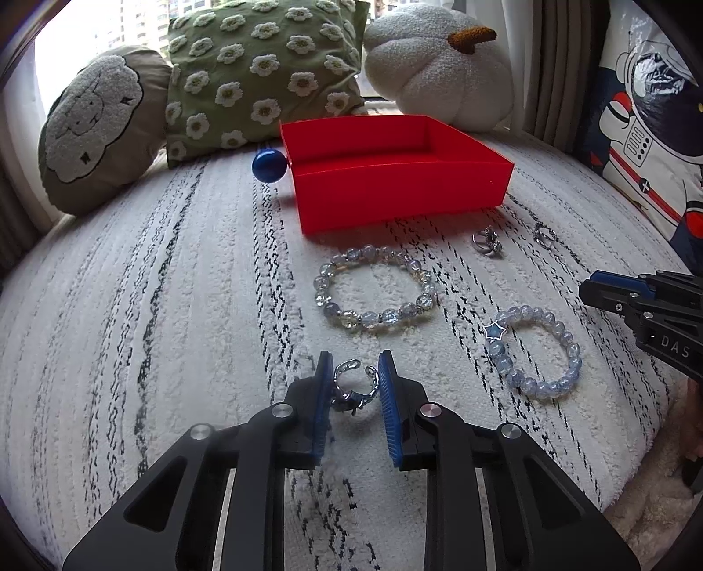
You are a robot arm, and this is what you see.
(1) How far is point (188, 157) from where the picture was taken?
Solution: About 36.7 cm.
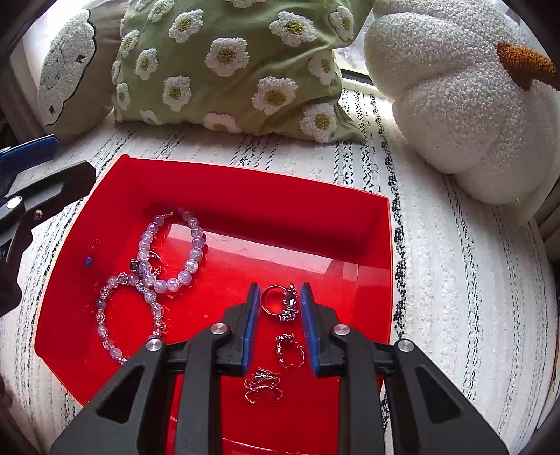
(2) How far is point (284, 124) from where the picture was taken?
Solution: About 21.1 cm.
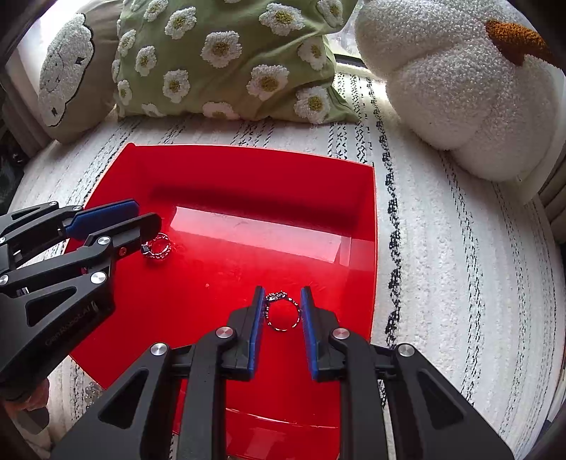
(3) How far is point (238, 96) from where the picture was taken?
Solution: About 19.9 cm.
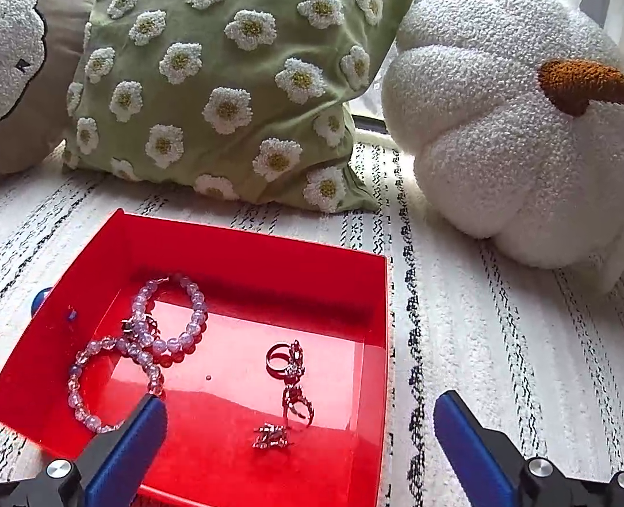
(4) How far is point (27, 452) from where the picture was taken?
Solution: About 14.5 cm.
